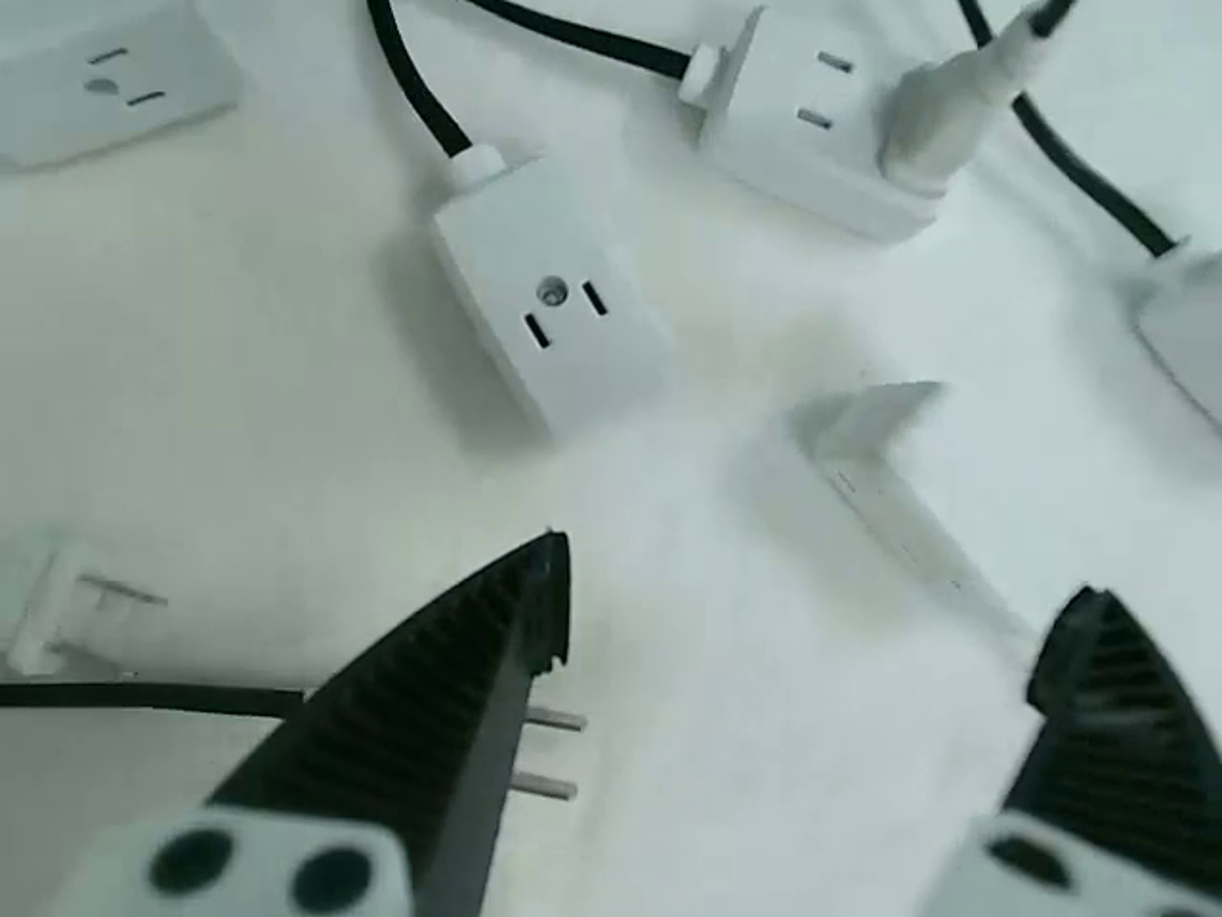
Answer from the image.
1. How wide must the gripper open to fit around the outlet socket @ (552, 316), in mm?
That'd be about 28mm.
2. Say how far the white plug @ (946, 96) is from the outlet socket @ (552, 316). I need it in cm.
Looks like 7.9cm.
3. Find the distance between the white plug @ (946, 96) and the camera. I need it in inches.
Estimated at 6.1in.
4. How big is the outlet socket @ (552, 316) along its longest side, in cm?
5.0cm, roughly.
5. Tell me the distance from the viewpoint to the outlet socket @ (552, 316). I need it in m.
Looks like 0.158m.
